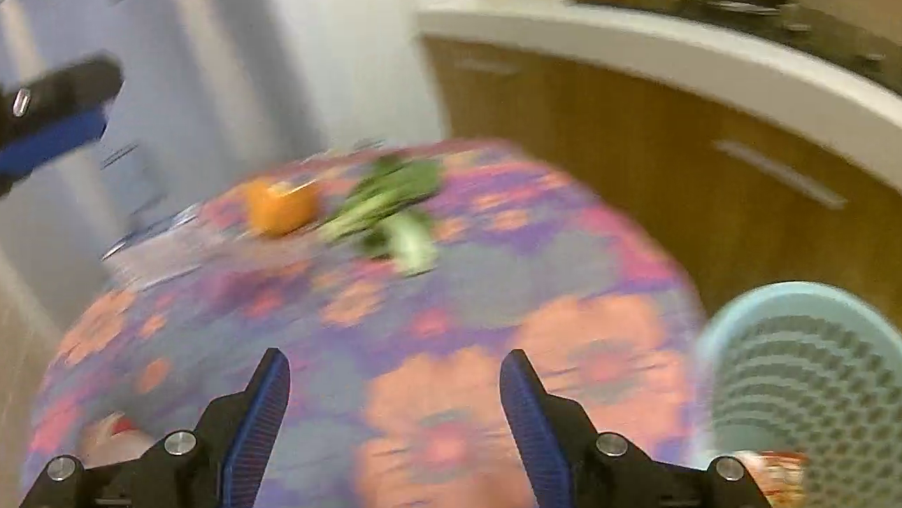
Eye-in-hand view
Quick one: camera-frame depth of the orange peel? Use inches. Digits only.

15.6

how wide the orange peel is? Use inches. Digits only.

2.2

